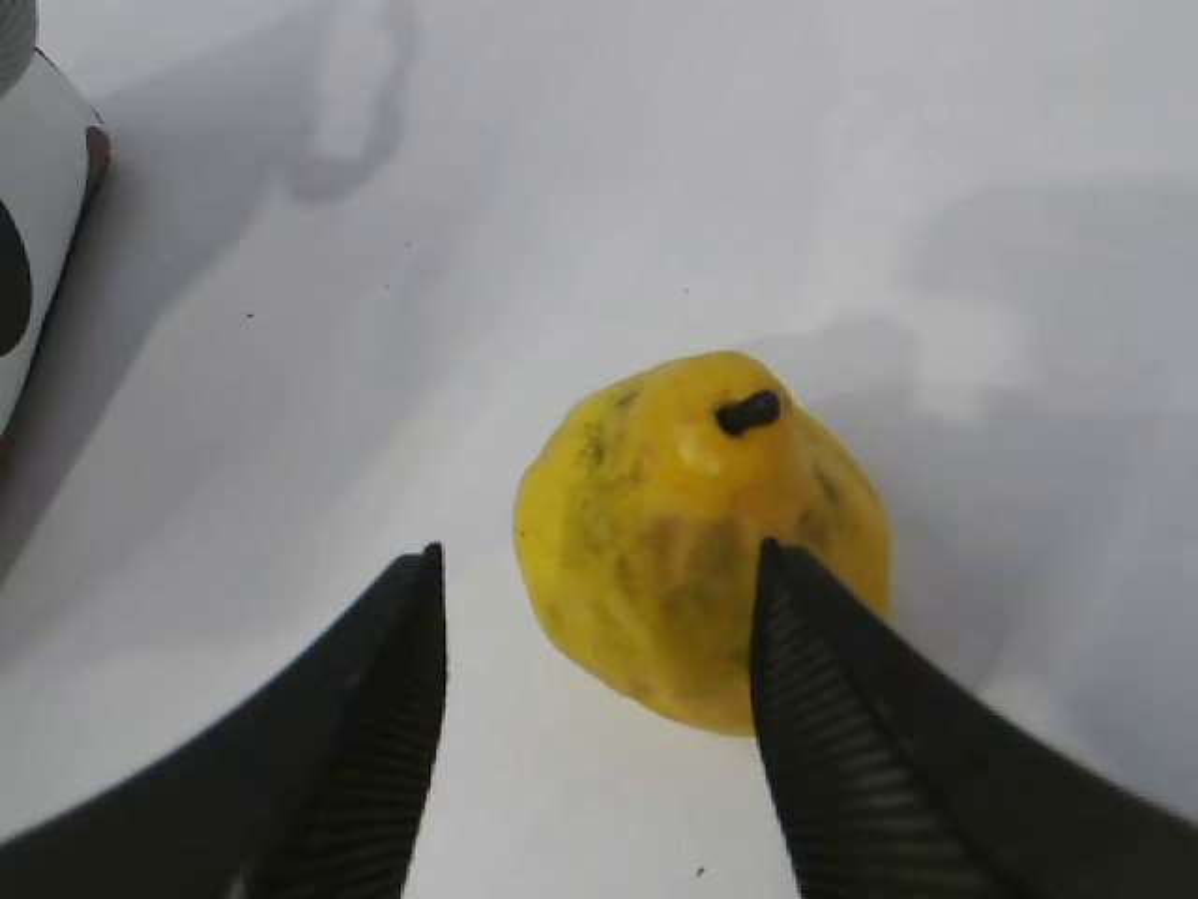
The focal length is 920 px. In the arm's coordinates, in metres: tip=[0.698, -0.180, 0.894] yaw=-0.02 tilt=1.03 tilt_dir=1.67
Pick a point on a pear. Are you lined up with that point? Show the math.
Pear: at (702, 544)
Spot straight below the gripper: (655, 728)
Error right in the image ≈ 0.014 m
Error up in the image ≈ 0.016 m
Image right, in the arm's axes = (cos(yaw), sin(yaw)) = (cos(-0.02), sin(-0.02)) = (1.000, -0.020)
Image up, in the arm's axes = (-sin(yaw), cos(yaw)) = (0.020, 1.000)
Move = error right × image right + error up × image up = 0.014 × (1.000, -0.020) + 0.016 × (0.020, 1.000) = (0.014, 0.016) m
Target = tip + move = (0.698, -0.180) + (0.014, 0.016) = (0.712, -0.164) m
Length of the move = √(0.014² + 0.016²) = 0.021 m
Lined up (within 0.02 m)? 0.021 ≥ 0.02, so no
